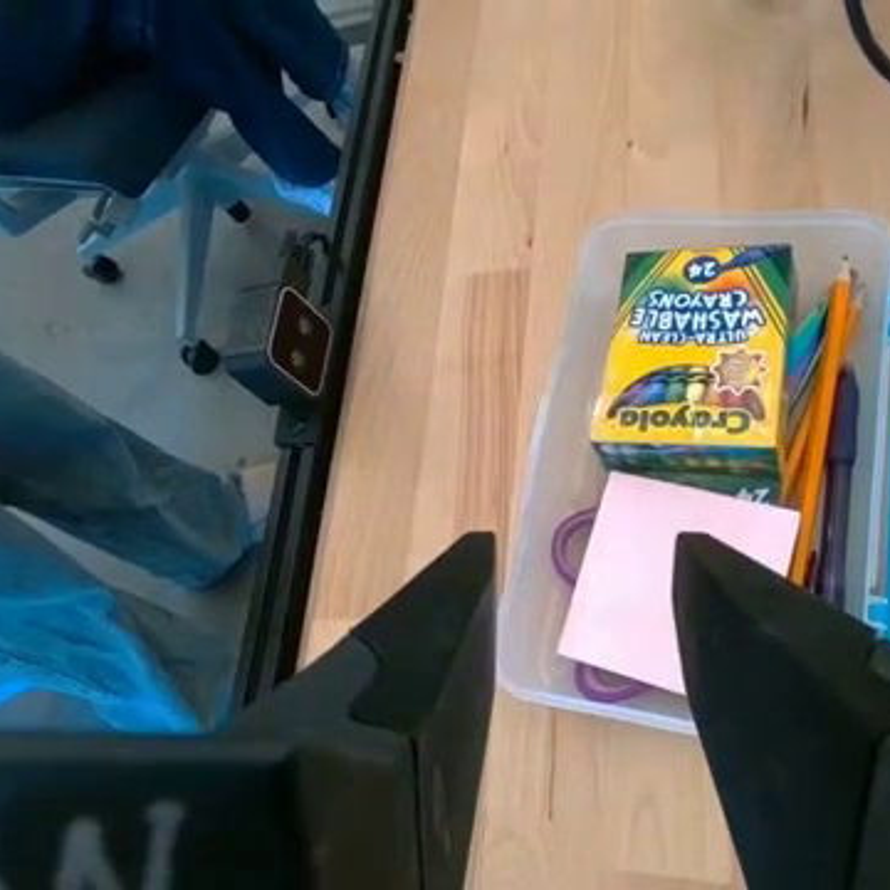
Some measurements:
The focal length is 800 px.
(1) Please tell me the depth of the yellow-green crayon box as seen from the camera. I need it in centimetres. Format: JSON
Solution: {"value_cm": 31.8}
(2) Compute the depth of the orange pencil at (834, 354) in camera coordinates. I need it in centimetres. Format: JSON
Solution: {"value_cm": 32.4}
(3) Verify: width of the yellow-green crayon box > 20 centimeters? Format: JSON
Solution: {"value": false}
